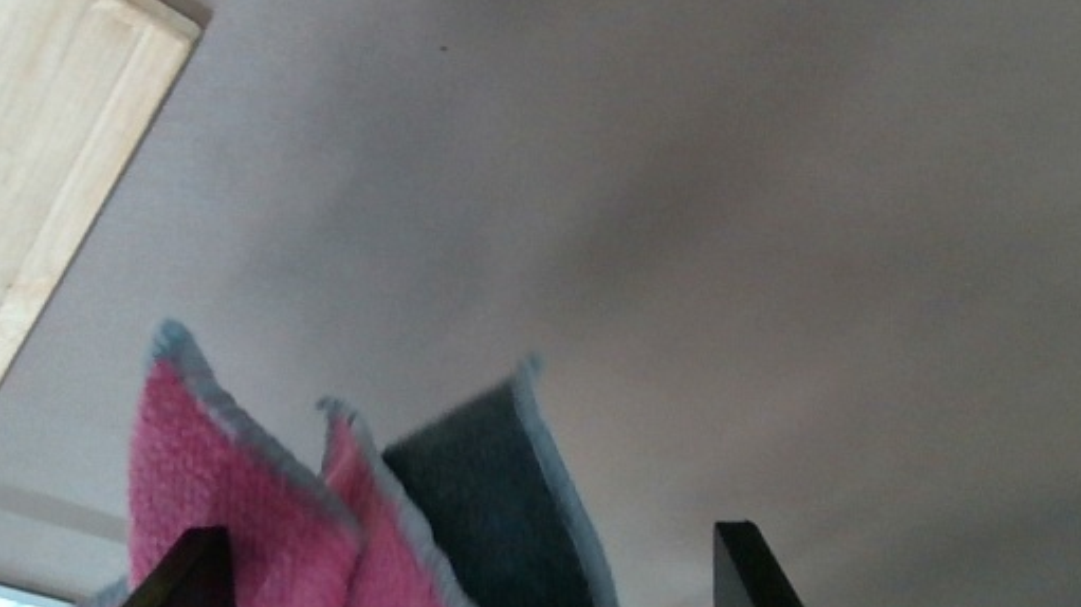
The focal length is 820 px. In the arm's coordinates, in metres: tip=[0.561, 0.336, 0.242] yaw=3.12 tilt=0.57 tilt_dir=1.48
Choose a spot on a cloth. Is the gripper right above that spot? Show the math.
Cloth: at (388, 593)
Going straight down, the gripper lands at: (475, 534)
Offset right in the image: about -0.016 m
Offset up in the image: about -0.001 m
Image right, in the arm's axes = (cos(yaw), sin(yaw)) = (cos(3.12), sin(3.12)) = (-1.000, 0.022)
Image up, in the arm's axes = (-sin(yaw), cos(yaw)) = (-0.022, -1.000)
Move = offset right * image right + offset up * image up = -0.016 * (-1.000, 0.022) + (-0.001) * (-0.022, -1.000) = (0.016, 0.001) m
New position = tip + move = (0.561, 0.336) + (0.016, 0.001) = (0.577, 0.337) m
Distance to move = sqrt(0.016^2 + 0.001^2) = 0.016 m
Lined up (within 0.02 m)? 0.016 < 0.02, so yes
